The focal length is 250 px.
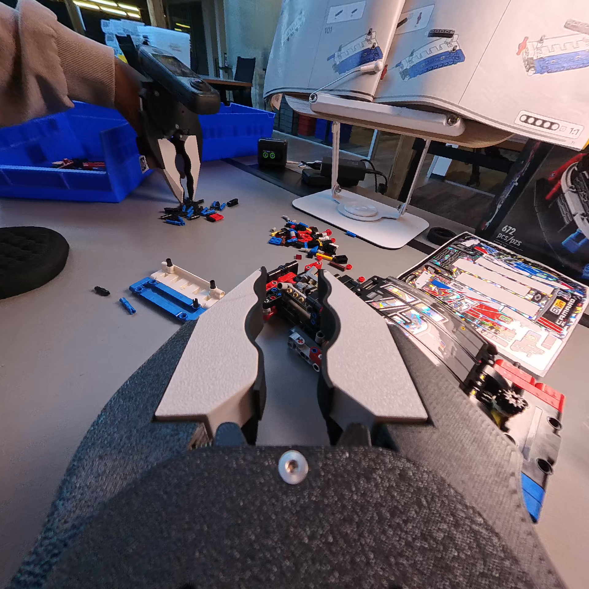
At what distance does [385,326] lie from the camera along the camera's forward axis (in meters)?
0.092

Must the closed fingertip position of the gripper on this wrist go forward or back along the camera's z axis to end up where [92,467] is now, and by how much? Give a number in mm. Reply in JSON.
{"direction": "back", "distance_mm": 100}

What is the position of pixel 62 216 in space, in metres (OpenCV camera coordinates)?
(-0.344, -0.116, 0.367)

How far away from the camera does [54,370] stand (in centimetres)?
19.0

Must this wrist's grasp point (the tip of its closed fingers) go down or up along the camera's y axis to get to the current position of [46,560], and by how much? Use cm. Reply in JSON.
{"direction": "down", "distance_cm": 5.9}

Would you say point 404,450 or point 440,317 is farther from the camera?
point 440,317

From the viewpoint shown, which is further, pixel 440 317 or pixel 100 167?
pixel 100 167

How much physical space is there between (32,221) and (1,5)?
230 millimetres

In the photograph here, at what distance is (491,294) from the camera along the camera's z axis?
11.40 inches

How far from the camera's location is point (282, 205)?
47.1 centimetres

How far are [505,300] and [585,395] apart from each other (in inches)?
4.20

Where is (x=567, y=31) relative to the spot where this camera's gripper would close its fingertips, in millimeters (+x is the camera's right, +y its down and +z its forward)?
(276, -250, 96)

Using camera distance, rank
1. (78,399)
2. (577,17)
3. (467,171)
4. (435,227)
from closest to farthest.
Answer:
1. (78,399)
2. (577,17)
3. (435,227)
4. (467,171)

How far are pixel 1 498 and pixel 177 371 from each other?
0.536ft

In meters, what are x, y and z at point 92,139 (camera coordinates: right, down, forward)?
(-0.462, -0.354, 0.566)

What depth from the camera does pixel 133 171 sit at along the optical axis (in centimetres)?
45.3

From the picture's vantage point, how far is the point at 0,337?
0.208 metres

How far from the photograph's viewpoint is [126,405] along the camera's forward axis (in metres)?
0.065

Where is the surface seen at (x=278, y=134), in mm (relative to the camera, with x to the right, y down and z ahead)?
(-324, -3167, 4882)

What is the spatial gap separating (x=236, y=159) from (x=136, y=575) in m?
0.778

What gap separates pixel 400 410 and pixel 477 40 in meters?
0.400

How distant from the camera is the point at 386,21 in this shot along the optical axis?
29.9 centimetres

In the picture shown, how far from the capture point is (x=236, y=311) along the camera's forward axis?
9.9 cm

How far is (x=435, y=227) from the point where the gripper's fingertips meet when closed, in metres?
0.421

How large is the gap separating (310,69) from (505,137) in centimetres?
27.6

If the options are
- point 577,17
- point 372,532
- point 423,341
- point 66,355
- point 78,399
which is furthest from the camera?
point 577,17

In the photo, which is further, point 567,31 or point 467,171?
point 467,171
